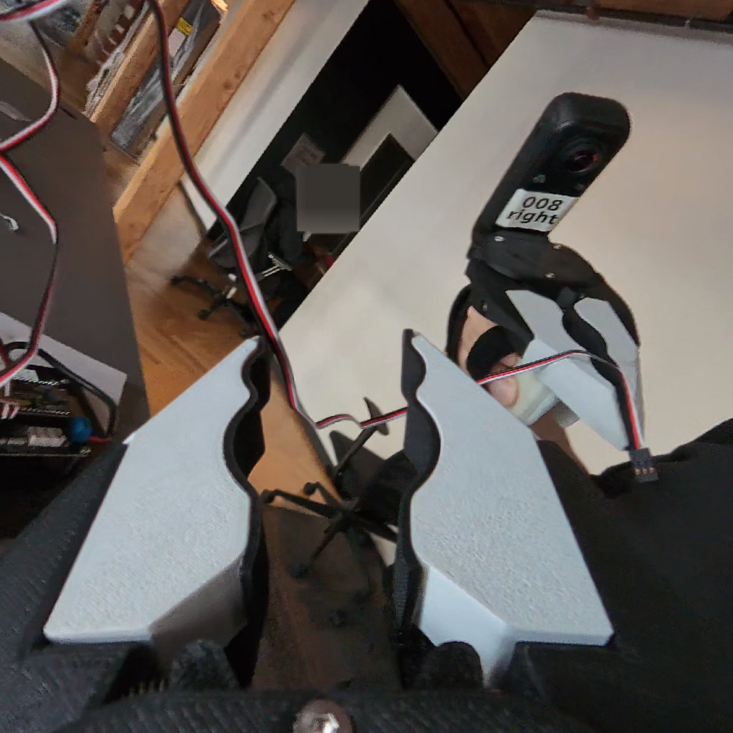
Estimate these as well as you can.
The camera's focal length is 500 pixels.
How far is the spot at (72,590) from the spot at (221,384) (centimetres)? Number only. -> 5.2
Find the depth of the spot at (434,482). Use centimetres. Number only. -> 8.4
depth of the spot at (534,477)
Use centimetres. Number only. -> 8.6
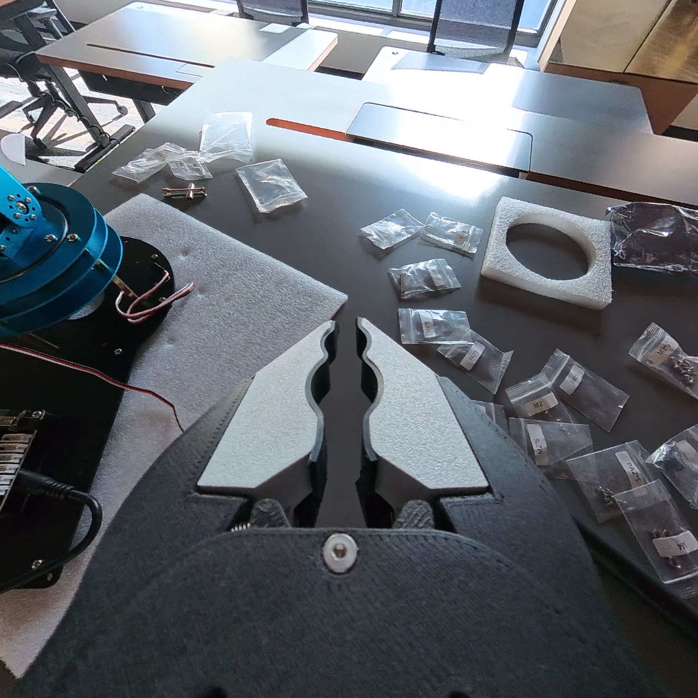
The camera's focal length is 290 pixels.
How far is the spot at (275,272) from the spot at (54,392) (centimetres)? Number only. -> 19.7
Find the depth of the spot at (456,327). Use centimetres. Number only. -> 26.7
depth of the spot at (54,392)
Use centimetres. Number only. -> 22.1
